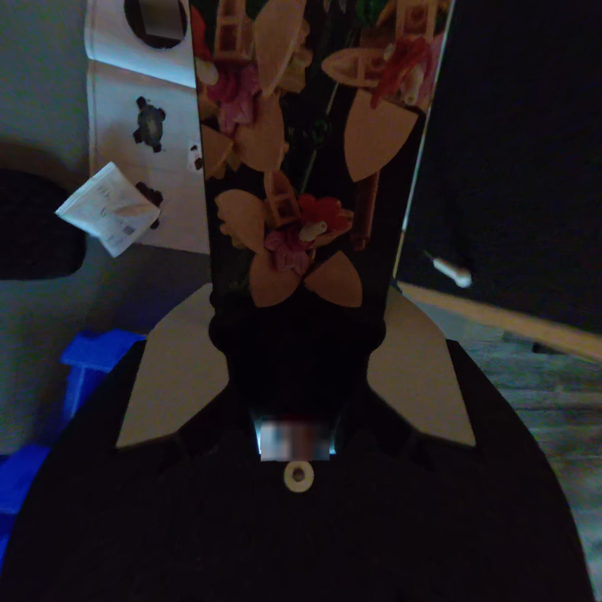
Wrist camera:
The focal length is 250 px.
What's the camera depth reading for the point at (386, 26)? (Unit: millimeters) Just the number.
62
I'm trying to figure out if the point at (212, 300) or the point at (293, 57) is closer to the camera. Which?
point at (293, 57)
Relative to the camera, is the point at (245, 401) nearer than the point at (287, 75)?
no
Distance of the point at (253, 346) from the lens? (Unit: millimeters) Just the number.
97
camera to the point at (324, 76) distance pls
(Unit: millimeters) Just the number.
66
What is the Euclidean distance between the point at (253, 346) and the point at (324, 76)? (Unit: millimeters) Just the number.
86
